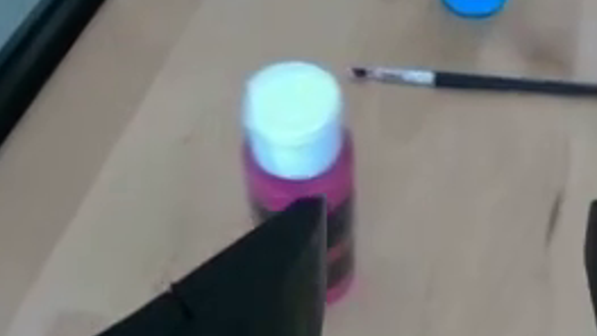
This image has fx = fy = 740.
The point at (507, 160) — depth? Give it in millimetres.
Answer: The distance between the lens and the point at (507, 160) is 306 mm.
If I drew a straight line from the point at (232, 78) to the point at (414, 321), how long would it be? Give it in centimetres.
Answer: The segment joining the point at (232, 78) and the point at (414, 321) has a length of 14.2 cm.
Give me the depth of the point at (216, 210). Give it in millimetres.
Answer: The range from the camera to the point at (216, 210) is 303 mm.
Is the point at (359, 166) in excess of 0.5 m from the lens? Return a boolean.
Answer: false
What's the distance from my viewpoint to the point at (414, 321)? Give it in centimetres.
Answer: Measured from the camera, the point at (414, 321) is 26.8 cm away.
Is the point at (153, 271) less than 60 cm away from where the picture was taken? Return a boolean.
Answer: true
